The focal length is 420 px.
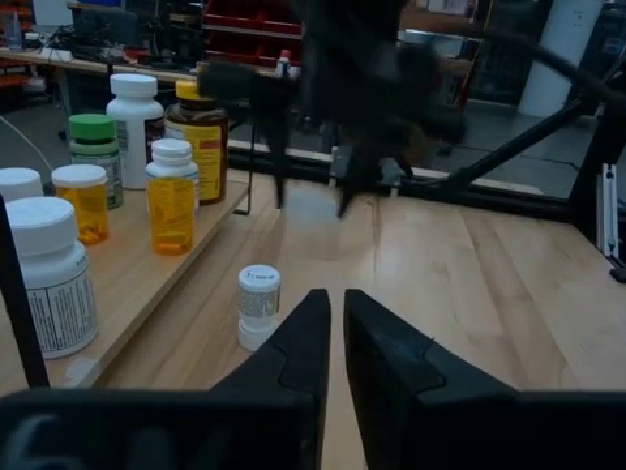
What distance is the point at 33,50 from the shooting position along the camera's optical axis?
2.319 meters

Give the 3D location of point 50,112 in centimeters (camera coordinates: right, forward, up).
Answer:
(-241.8, 381.1, 112.1)

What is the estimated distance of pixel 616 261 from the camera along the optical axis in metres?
0.606

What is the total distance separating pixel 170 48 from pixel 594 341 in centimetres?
321.4

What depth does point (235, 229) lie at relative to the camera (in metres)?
0.559

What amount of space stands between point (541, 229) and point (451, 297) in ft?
1.015

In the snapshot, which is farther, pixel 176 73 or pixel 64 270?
pixel 176 73

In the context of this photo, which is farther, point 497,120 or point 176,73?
point 497,120

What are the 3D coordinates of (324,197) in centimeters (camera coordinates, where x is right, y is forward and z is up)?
(1.8, 69.9, 6.1)

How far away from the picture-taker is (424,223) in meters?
0.646

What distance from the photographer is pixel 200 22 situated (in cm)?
317.6

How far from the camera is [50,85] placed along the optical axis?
147.04 inches

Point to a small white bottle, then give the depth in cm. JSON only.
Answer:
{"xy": [258, 303], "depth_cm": 33.9}

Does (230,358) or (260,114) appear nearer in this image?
(260,114)

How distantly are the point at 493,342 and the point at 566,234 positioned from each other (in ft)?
1.211

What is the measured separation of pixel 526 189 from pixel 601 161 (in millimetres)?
150

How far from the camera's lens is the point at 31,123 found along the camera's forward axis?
3481mm

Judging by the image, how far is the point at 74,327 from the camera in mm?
267
